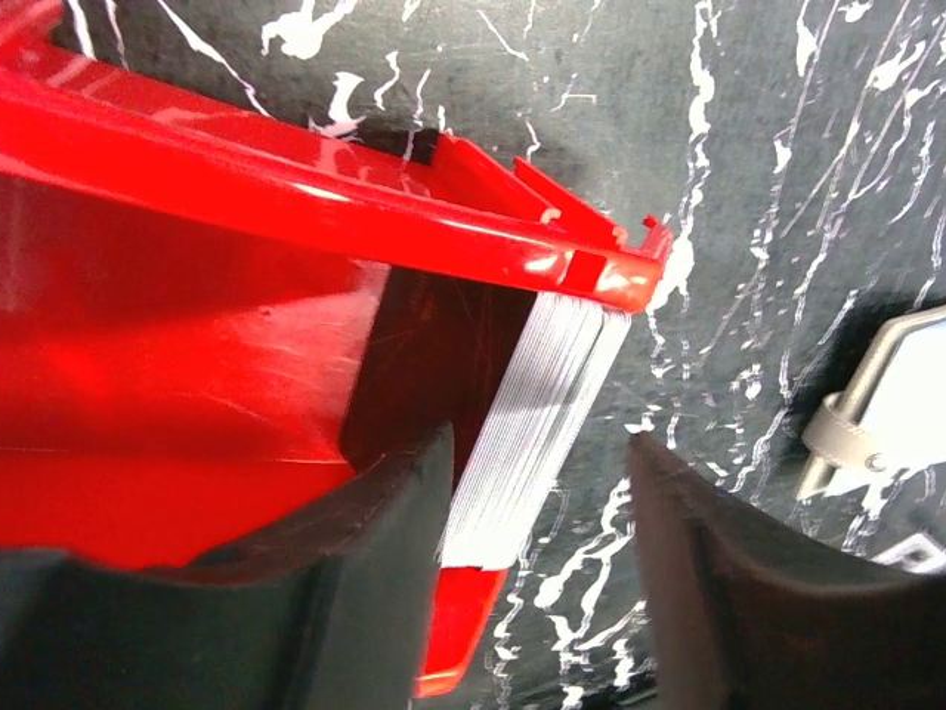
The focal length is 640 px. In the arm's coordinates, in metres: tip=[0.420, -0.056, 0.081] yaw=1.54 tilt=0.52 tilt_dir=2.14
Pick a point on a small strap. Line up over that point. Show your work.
Small strap: pixel (837, 440)
Going straight down, the gripper lands at: (522, 418)
Offset right in the image ≈ 0.160 m
Offset up in the image ≈ -0.086 m
Image right, in the arm's axes = (cos(yaw), sin(yaw)) = (cos(1.54), sin(1.54)) = (0.031, 1.000)
Image up, in the arm's axes = (-sin(yaw), cos(yaw)) = (-1.000, 0.031)
Move = offset right × image right + offset up × image up = 0.160 × (0.031, 1.000) + (-0.086) × (-1.000, 0.031) = (0.091, 0.157) m
Goal = tip + move = (0.420, -0.056) + (0.091, 0.157) = (0.511, 0.101) m
Distance to move = √(0.091² + 0.157²) = 0.181 m
Lined up before moving (within 0.02 m)? 0.181 ≥ 0.02, so no
